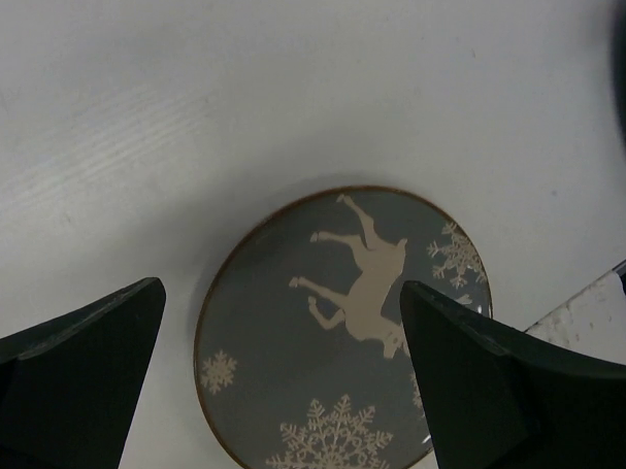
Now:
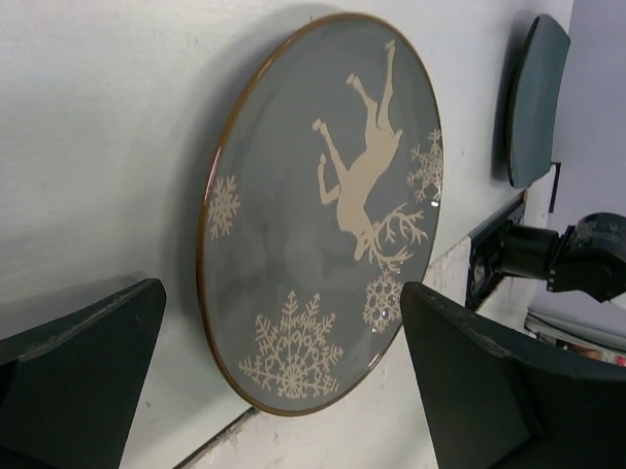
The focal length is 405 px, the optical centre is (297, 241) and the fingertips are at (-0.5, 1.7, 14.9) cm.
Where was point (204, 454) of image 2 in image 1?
out of view
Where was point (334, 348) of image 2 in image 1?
[381, 434]
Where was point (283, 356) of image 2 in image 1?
[317, 447]
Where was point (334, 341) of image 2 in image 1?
[380, 428]
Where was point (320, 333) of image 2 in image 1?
[359, 424]
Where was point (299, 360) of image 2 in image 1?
[337, 448]
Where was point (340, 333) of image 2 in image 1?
[386, 420]
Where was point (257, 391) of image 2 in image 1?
out of view
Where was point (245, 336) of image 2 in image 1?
[271, 441]
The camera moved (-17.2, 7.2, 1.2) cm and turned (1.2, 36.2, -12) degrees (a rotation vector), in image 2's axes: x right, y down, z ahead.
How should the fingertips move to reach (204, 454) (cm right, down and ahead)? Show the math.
In image 1: out of view, so can't triangulate
Estimated depth ≈ 19.6 cm
Right of the camera = (x - centre x) · depth / focal length = (204 - 297) · 19.6 / 405 = -4.5 cm
Down from the camera = (y - centre y) · depth / focal length = (454 - 241) · 19.6 / 405 = 10.3 cm
Offset = (right, down, depth) - fingertips = (-4.5, 10.3, 19.6) - (-0.5, 1.7, 14.9) = (-4.0, 8.6, 4.7) cm
Is that point where the fingertips would close? no
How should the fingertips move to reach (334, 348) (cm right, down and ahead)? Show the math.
In image 1: (381, 434)
Lens distortion: small
Corrected for the turn = (381, 434) rotated by (-1.2, -36.2, 12) degrees = (63, 452)
Shift in x = 63 - 334 = -271 px
Pixels from centre = 63 - 297 = -234 px
Depth = (focal length · move right - pixels from centre · move ahead) / shift = (405 · (-17.2) - (-234) · 1.2) / (-271) = (-6966 - (-280.8)) / (-271) = -6685.2 / (-271) = 24.7 cm
Right of the camera = (x - centre x) · depth / focal length = (334 - 297) · 24.7 / 405 = 2.3 cm
Down from the camera = (y - centre y) · depth / focal length = (348 - 241) · 24.7 / 405 = 6.5 cm
Offset = (right, down, depth) - fingertips = (2.3, 6.5, 24.7) - (-0.5, 1.7, 14.9) = (2.8, 4.8, 9.8) cm
Is that point where the fingertips would close? no
